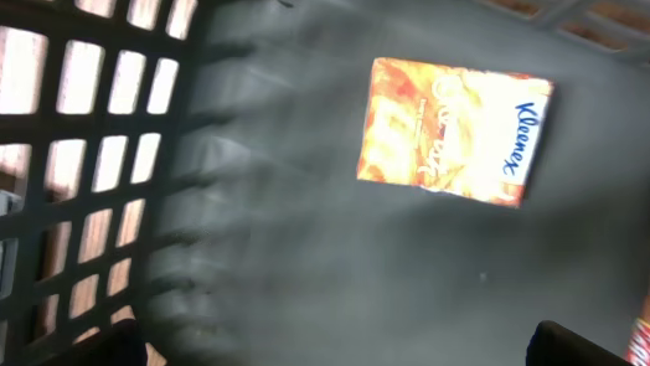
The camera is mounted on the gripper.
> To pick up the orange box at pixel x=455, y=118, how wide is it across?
6.9 cm
